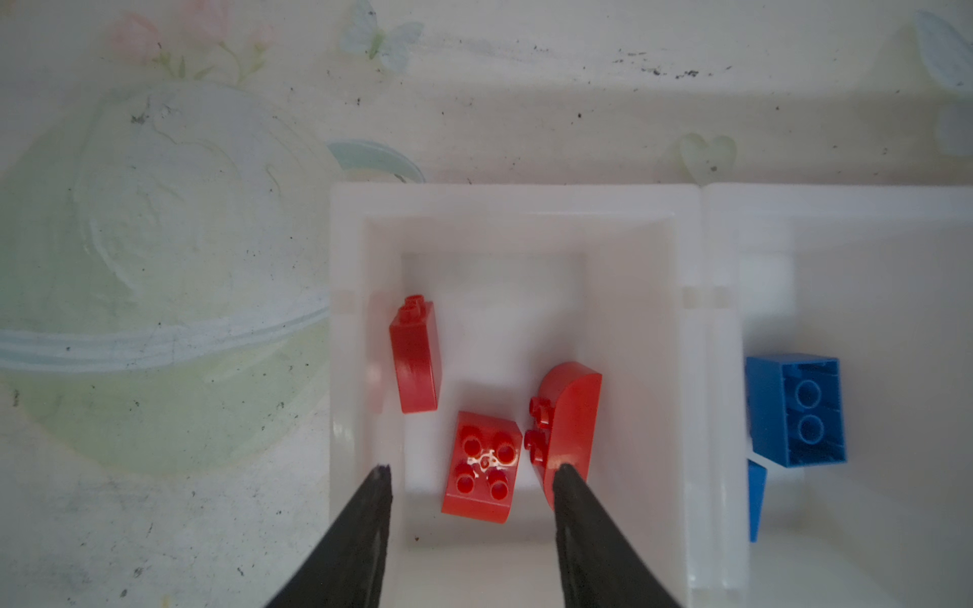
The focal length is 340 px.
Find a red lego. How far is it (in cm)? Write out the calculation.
Pixel: (481, 478)
Opposite edges: (450, 461), (516, 473)
Span in the image = √((516 − 450)² + (473 − 461)²) = 67 px
Physical span ≈ 3.2 cm
Distance from the camera = focal length × physical span / span in the image = 340 × 3.2 / 67 = 16.2 cm
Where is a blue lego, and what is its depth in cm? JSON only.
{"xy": [792, 383], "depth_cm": 16.7}
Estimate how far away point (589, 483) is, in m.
0.167
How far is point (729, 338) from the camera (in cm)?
11.2
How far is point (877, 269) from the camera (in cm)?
14.9
